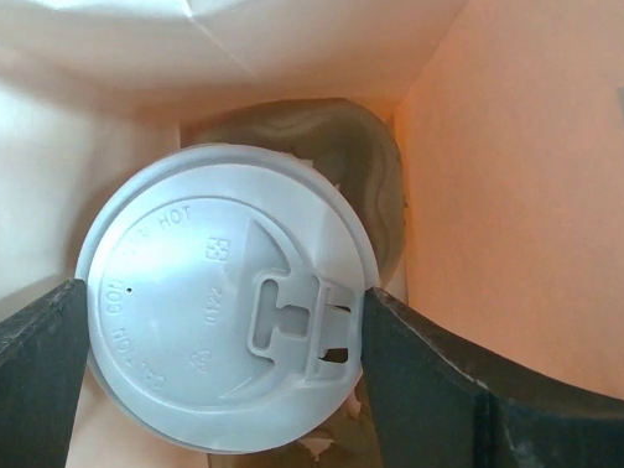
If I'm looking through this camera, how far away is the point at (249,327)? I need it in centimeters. 14.0 centimeters
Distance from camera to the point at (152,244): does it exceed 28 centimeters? No
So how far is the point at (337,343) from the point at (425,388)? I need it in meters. 0.042 meters
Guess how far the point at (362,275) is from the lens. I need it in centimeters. 14.3 centimeters
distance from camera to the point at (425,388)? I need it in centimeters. 10.2 centimeters
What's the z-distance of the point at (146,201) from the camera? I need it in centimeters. 13.5 centimeters
